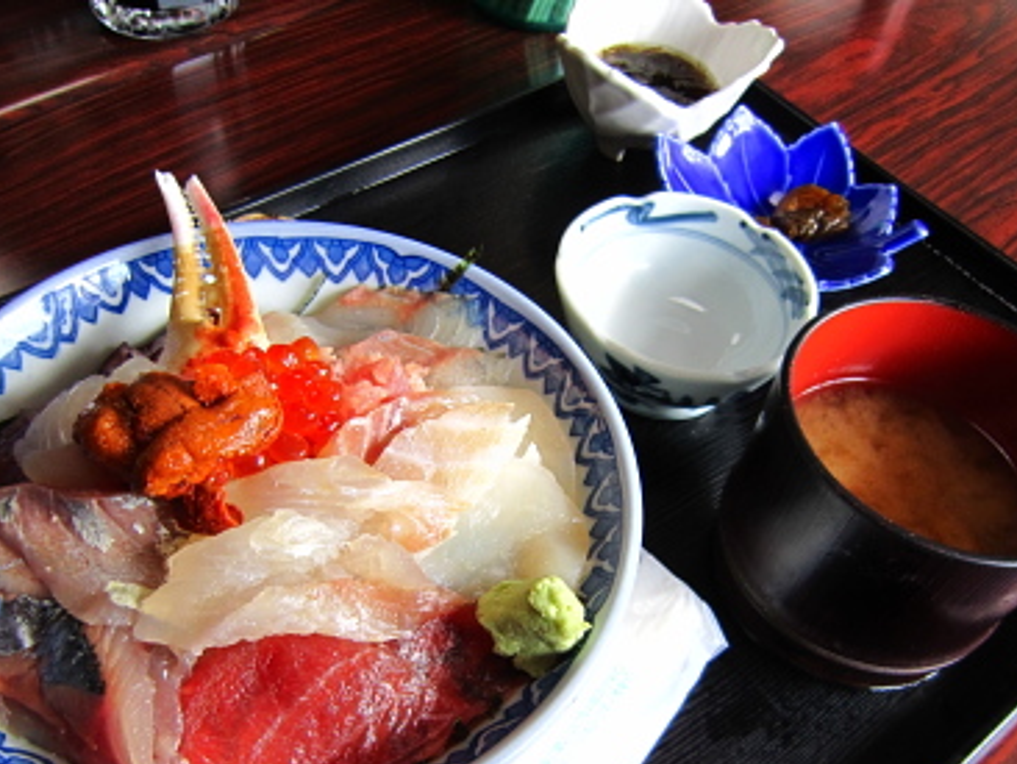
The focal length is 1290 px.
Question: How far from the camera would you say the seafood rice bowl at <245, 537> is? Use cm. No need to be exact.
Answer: 27

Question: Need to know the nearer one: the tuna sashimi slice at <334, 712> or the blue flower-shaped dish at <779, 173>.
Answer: tuna sashimi slice

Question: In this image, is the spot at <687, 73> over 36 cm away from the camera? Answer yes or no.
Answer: yes

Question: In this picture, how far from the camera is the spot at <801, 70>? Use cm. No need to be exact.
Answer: 51

